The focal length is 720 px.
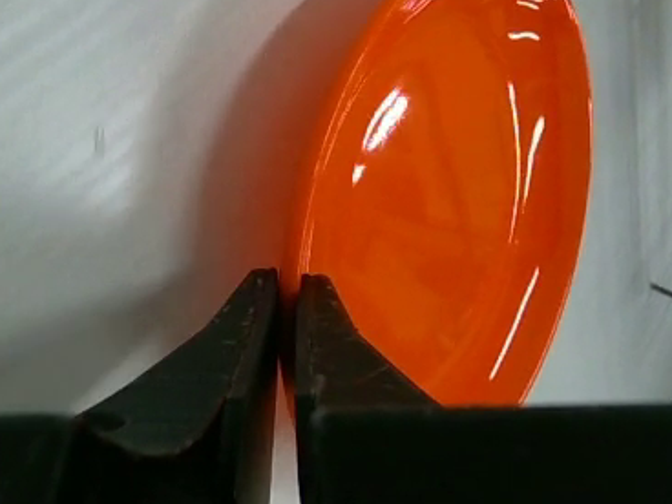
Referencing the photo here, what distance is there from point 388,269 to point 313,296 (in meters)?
0.057

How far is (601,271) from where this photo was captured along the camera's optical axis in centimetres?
34.5

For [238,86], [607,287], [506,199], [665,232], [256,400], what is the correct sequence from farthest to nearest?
1. [665,232]
2. [607,287]
3. [506,199]
4. [238,86]
5. [256,400]

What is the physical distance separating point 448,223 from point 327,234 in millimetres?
51

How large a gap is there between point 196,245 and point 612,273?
275mm

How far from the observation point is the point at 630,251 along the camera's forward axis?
37.5cm

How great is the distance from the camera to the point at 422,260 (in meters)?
0.193

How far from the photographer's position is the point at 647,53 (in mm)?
322

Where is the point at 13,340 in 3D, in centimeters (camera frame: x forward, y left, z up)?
(11.7, 5.3, -1.5)

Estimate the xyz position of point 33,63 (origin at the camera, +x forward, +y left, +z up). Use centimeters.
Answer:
(10.7, 4.7, 2.9)

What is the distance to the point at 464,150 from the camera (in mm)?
198

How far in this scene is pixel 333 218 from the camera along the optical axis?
161 mm

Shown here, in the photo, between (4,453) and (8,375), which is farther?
(8,375)

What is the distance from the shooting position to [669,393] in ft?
1.759

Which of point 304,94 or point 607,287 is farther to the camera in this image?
point 607,287

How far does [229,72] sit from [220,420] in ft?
0.269

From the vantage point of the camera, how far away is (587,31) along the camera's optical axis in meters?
0.266

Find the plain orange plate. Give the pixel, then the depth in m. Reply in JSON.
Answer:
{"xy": [459, 165], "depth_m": 0.198}
